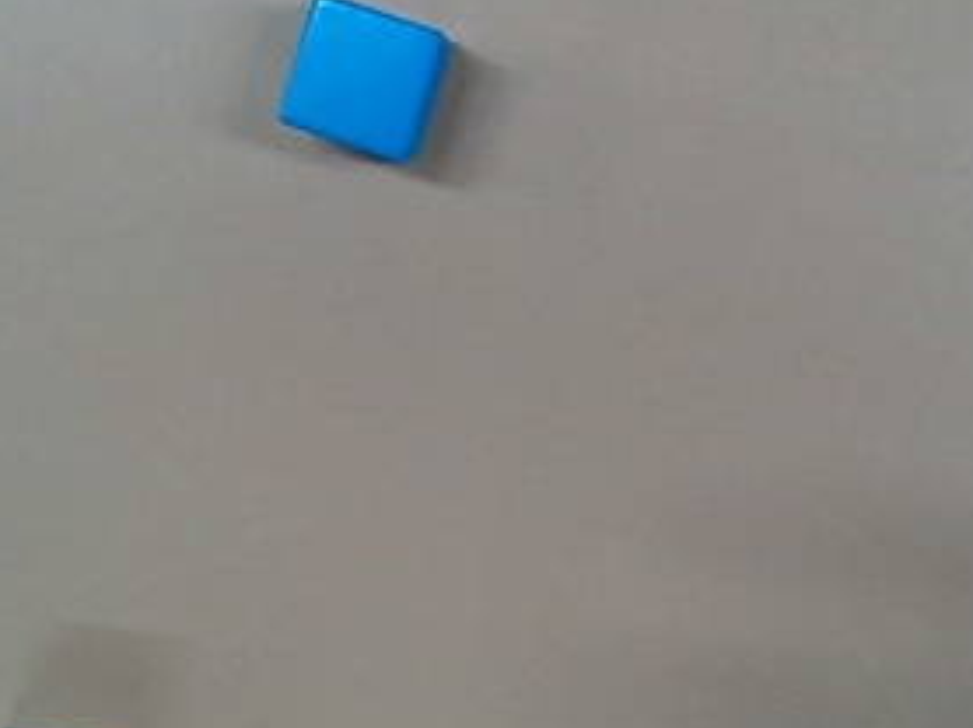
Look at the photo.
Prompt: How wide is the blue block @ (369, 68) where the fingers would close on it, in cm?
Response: 5.2 cm wide.

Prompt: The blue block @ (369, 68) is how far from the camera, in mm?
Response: Estimated at 496 mm.

